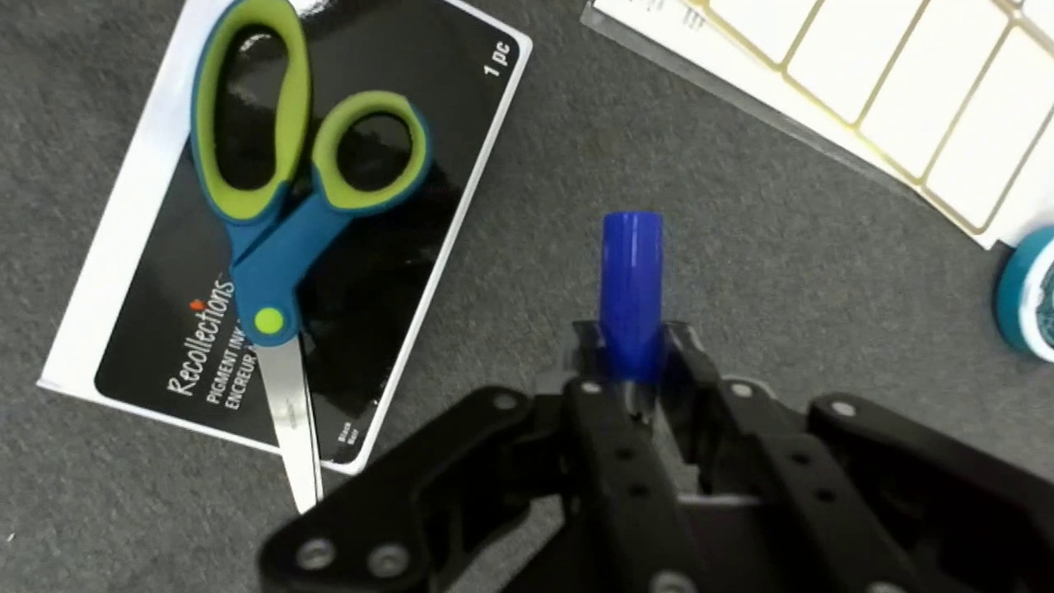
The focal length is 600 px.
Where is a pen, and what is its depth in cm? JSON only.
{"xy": [632, 292], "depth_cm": 16.1}
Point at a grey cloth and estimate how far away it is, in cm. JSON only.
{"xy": [781, 247], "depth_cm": 30.5}
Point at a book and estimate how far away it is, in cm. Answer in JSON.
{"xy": [388, 289], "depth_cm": 24.4}
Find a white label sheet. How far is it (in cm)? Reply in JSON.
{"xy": [874, 74], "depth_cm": 30.2}
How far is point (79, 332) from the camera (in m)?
0.23
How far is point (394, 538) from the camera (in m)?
0.09
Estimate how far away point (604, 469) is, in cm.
9.3
